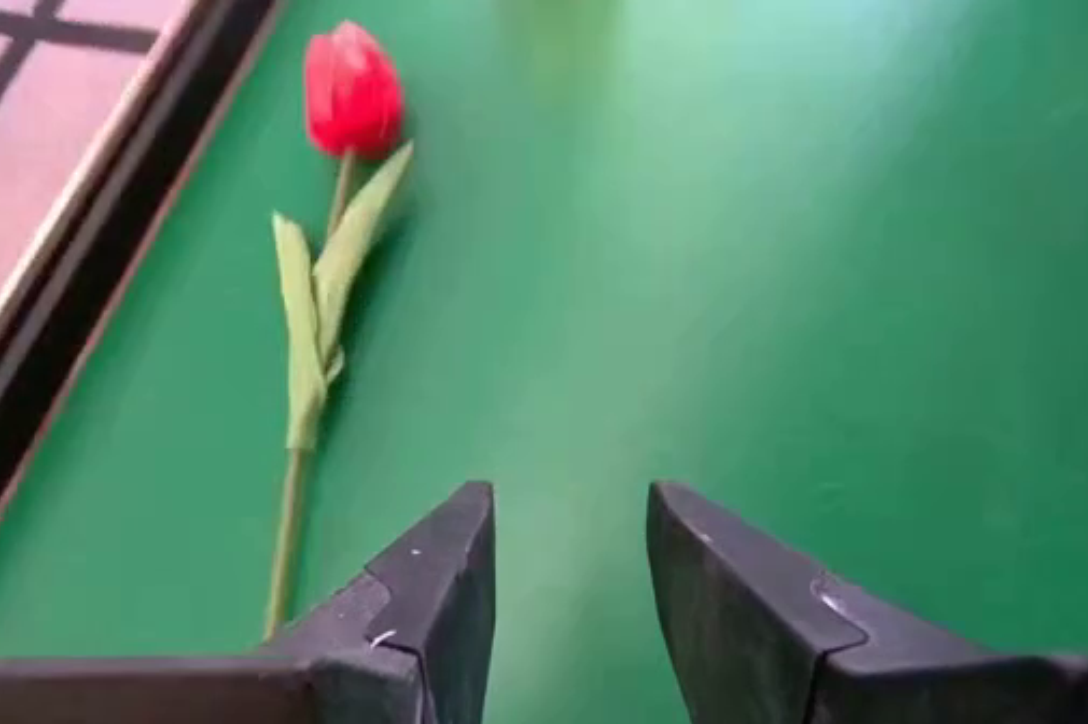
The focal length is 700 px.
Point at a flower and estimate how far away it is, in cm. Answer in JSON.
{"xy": [354, 93], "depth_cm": 24.4}
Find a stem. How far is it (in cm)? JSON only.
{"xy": [291, 492], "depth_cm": 21.6}
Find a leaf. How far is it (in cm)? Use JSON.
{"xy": [291, 246], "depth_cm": 24.3}
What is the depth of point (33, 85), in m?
1.563
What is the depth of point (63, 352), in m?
0.245
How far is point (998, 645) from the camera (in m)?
0.181
